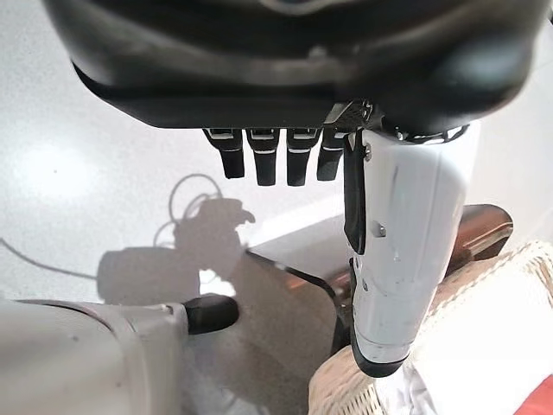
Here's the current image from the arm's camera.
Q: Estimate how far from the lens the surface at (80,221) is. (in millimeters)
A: 515 mm
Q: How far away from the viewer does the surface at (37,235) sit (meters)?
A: 0.49 m
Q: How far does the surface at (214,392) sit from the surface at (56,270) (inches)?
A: 14 in
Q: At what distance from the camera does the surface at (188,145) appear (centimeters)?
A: 61 cm
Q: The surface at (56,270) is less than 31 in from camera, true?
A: yes
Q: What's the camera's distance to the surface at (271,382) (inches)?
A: 22 in
